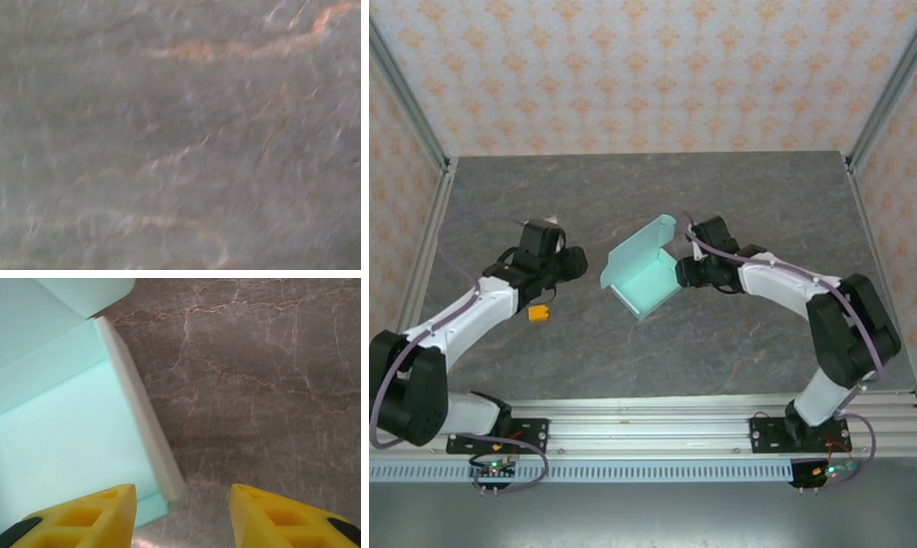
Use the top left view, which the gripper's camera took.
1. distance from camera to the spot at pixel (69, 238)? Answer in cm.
About 19.2 centimeters.
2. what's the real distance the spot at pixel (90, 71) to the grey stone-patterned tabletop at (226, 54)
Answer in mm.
About 67 millimeters.
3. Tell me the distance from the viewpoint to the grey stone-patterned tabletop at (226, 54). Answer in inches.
About 9.0 inches.
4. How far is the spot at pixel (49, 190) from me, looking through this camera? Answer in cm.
About 19.5 centimeters.
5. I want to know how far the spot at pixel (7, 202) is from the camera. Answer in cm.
About 19.1 centimeters.
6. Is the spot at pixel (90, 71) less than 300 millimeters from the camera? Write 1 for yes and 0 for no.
1
